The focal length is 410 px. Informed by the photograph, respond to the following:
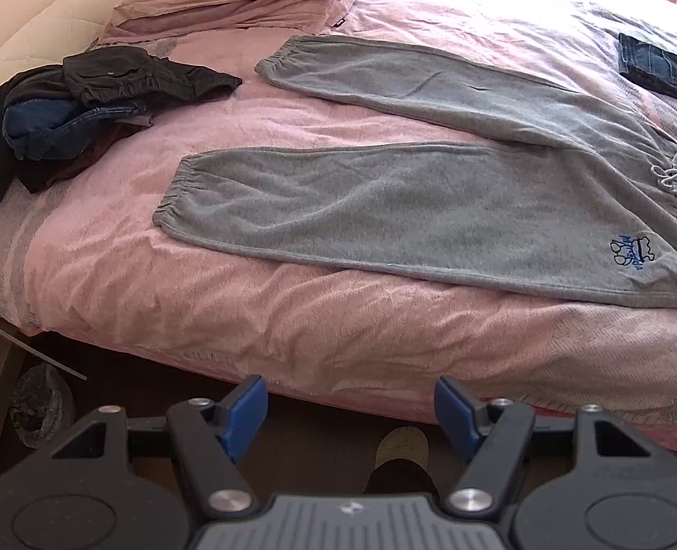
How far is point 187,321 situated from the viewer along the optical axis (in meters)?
0.51

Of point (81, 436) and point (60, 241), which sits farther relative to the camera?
point (60, 241)

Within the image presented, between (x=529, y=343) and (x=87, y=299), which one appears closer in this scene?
(x=529, y=343)

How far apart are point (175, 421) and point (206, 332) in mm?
444

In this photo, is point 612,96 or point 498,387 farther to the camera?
point 612,96

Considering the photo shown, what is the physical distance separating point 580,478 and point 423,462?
87.1 cm

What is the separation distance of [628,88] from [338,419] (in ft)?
3.31

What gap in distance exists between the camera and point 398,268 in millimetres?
459

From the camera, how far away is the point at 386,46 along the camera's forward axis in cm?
75.5

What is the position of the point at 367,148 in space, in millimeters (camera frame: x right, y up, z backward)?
(42, 186, -583)

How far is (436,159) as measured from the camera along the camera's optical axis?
0.55 metres

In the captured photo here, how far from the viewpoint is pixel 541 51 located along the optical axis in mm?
722

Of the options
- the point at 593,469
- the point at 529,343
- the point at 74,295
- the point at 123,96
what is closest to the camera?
the point at 593,469

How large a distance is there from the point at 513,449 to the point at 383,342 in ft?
1.24

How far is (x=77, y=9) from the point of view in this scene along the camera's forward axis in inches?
35.90

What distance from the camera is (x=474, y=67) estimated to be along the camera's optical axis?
69.7 cm

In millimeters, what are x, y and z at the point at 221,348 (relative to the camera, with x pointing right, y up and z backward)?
(-157, -97, -529)

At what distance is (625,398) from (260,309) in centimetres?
46.8

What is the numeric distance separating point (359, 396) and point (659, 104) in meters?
0.83

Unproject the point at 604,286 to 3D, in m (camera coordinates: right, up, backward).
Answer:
(0.318, -0.011, -0.416)

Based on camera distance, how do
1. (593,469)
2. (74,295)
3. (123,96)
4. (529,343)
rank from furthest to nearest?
(123,96) > (74,295) > (529,343) > (593,469)

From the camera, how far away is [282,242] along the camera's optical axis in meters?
0.50

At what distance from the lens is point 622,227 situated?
454mm
